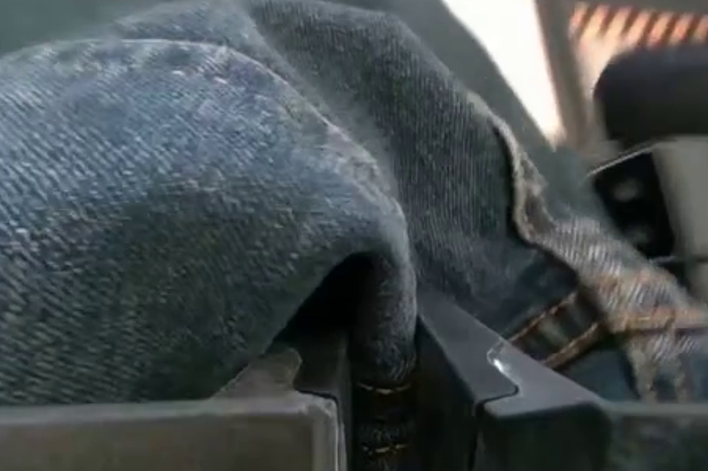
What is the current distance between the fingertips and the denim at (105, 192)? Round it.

Approximately 0.06 metres.

